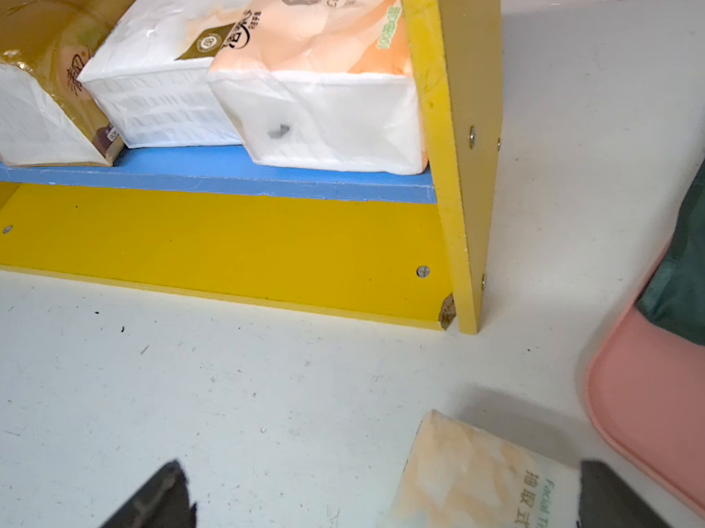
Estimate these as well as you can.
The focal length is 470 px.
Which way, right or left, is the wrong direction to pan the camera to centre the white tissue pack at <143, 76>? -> right
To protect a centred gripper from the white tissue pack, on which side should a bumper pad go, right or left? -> left
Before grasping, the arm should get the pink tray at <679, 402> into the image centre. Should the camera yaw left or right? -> right
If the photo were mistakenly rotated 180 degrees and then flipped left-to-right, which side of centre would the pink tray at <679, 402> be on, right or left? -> right
